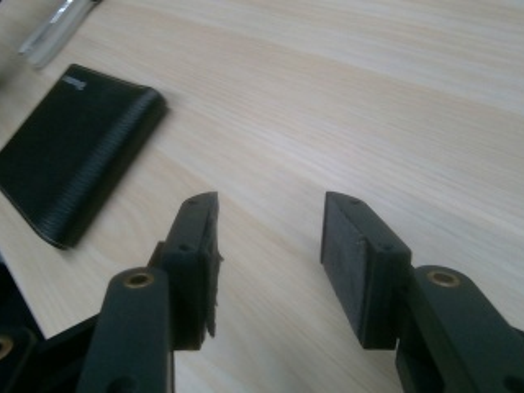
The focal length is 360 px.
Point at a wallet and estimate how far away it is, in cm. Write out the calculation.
Pixel: (79, 148)
Edge pixels: (24, 216), (118, 78)
Apparent size = sqrt((118 - 24)^2 + (216 - 78)^2) = 167 px
Physical size ≈ 9.8 cm
Depth = focal length * physical size / apparent size = 360 * 9.8 / 167 = 21.1 cm
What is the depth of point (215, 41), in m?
0.212
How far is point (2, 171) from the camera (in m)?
0.235
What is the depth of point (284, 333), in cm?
13.3
